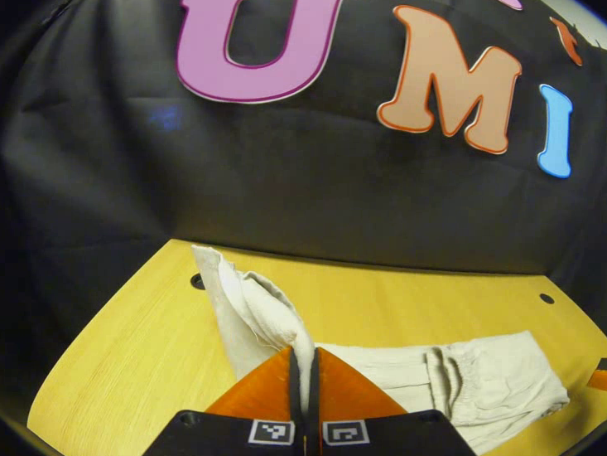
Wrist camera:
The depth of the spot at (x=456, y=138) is 41.6 cm.
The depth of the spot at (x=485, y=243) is 51.7 cm.
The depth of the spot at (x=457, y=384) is 23.3 cm.
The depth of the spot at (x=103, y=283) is 49.0 cm.
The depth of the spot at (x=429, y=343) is 33.4 cm.
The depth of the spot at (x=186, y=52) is 32.9 cm.
